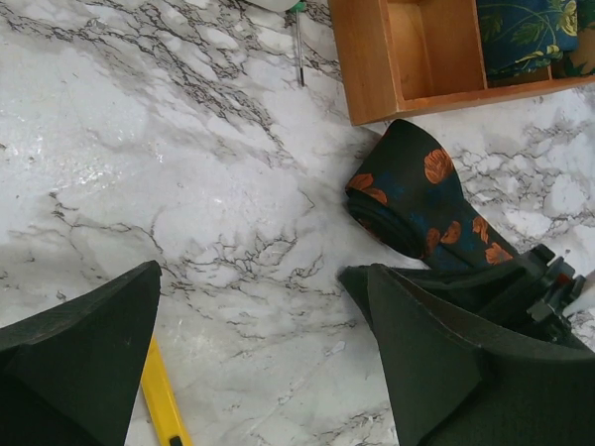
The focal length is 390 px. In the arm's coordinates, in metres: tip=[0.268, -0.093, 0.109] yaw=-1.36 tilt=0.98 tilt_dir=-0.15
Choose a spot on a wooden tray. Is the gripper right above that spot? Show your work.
Wooden tray: pixel (407, 34)
Where the gripper would land: (196, 256)
Error right in the picture ≈ 0.164 m
Error up in the picture ≈ 0.168 m
Picture right, in the arm's axes = (cos(yaw), sin(yaw)) = (cos(-1.36), sin(-1.36)) = (0.209, -0.978)
Picture up, in the arm's axes = (-sin(yaw), cos(yaw)) = (0.978, 0.209)
Move = error right * picture right + error up * picture up = 0.164 * (0.209, -0.978) + 0.168 * (0.978, 0.209) = (0.199, -0.125) m
New position = tip + move = (0.268, -0.093) + (0.199, -0.125) = (0.467, -0.218) m
Length of the move = sqrt(0.199^2 + (-0.125)^2) = 0.235 m
Lined up (within 0.02 m)? 0.235 >= 0.02, so no
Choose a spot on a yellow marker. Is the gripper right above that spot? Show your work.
Yellow marker: pixel (173, 435)
Where the gripper would land: (196, 256)
Error right in the picture ≈ -0.016 m
Error up in the picture ≈ -0.103 m
Picture right, in the arm's axes = (cos(yaw), sin(yaw)) = (cos(-1.36), sin(-1.36)) = (0.209, -0.978)
Picture up, in the arm's axes = (-sin(yaw), cos(yaw)) = (0.978, 0.209)
Move = error right * picture right + error up * picture up = -0.016 * (0.209, -0.978) + (-0.103) * (0.978, 0.209) = (-0.104, -0.006) m
New position = tip + move = (0.268, -0.093) + (-0.104, -0.006) = (0.164, -0.099) m
Length of the move = sqrt((-0.104)^2 + (-0.006)^2) = 0.104 m
Lined up (within 0.02 m)? 0.104 >= 0.02, so no
